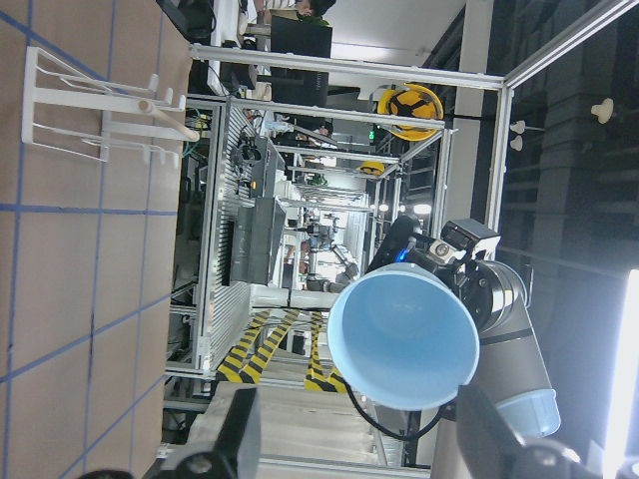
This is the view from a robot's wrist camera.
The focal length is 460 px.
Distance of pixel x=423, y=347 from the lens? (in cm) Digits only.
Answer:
34
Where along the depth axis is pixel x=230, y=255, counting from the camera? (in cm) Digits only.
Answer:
206
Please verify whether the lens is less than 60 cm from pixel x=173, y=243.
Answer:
no
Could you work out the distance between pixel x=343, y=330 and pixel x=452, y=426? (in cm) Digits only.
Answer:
34
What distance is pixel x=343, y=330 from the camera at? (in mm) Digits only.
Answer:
343
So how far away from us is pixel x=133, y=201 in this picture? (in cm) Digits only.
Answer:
103
